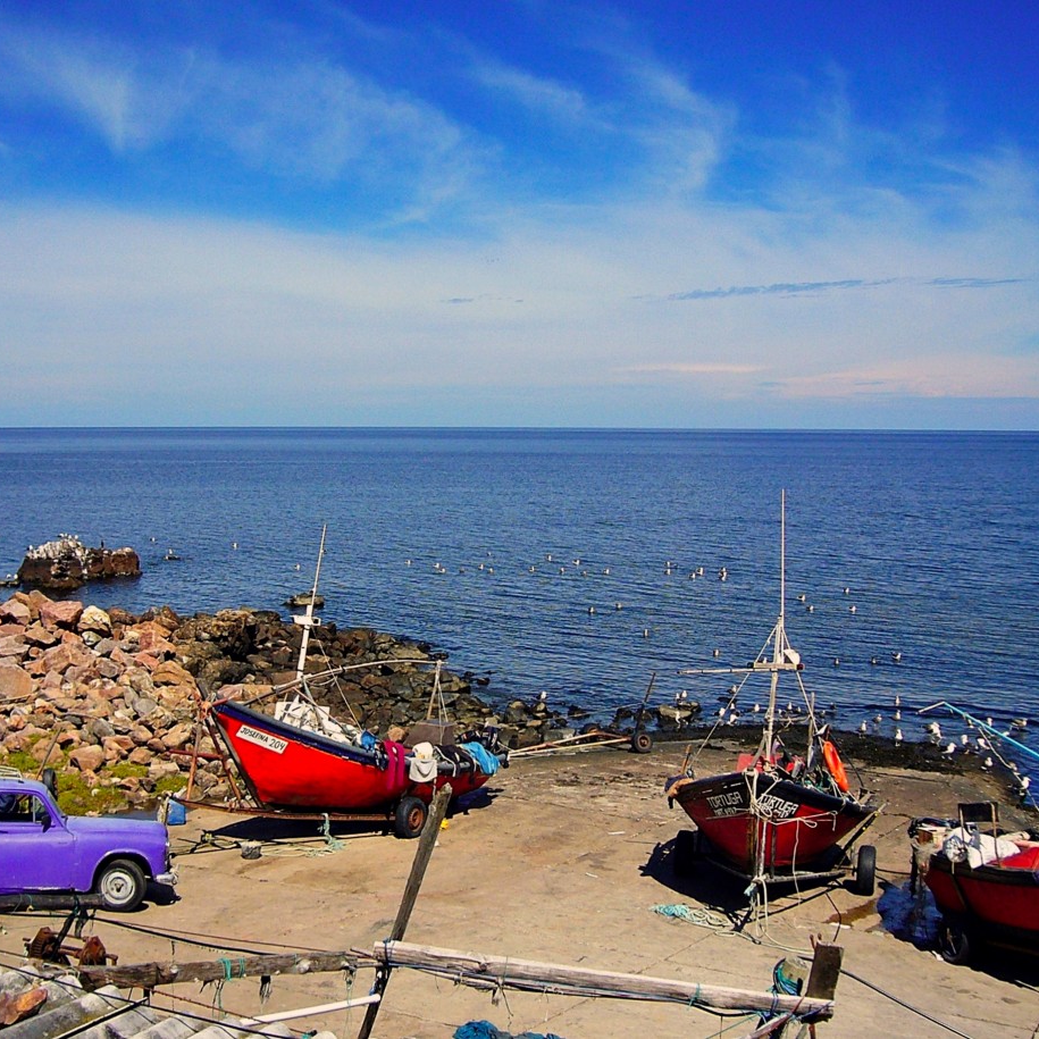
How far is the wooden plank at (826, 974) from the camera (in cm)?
837.5
